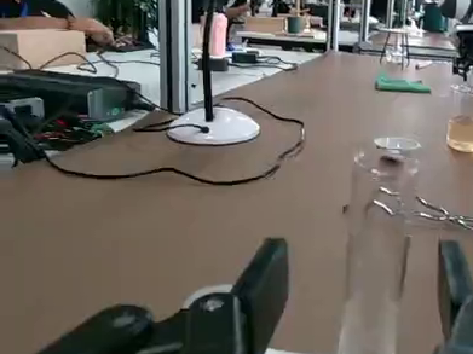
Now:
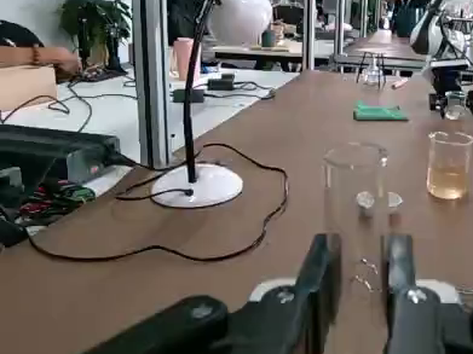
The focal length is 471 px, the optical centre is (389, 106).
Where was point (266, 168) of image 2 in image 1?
[284, 119]
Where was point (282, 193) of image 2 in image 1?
[298, 138]
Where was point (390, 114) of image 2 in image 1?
[412, 85]
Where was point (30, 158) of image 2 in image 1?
[53, 93]
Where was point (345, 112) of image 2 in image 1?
[366, 84]
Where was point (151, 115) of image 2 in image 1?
[172, 65]
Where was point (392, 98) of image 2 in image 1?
[415, 75]
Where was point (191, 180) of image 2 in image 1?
[208, 119]
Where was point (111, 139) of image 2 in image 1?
[133, 84]
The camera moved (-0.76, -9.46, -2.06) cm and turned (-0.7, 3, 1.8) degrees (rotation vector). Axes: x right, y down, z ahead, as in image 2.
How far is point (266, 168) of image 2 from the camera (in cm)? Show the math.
In image 1: (284, 119)
Lens distortion: small
Without the rotation = (284, 119) rotated by (0.7, -3, -1.8) degrees = (258, 117)
Shift in y = 117 - 168 = -51 px
Pixels from centre = 117 - 106 = 11 px
Depth = (focal length * move down - pixels from centre * move ahead) / shift = (471 * (-9.46) - 11 * (-2.06)) / (-51) = (-4455.66 - (-22.66)) / (-51) = -4433 / (-51) = 86.9 cm
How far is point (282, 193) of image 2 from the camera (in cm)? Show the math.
In image 1: (298, 138)
Lens distortion: small
Without the rotation = (298, 138) rotated by (0.7, -3, -1.8) degrees = (273, 136)
Shift in y = 136 - 193 = -57 px
Pixels from centre = 136 - 106 = 30 px
Depth = (focal length * move down - pixels from centre * move ahead) / shift = (471 * (-9.46) - 30 * (-2.06)) / (-57) = (-4455.66 - (-61.8)) / (-57) = -4393.86 / (-57) = 77.1 cm
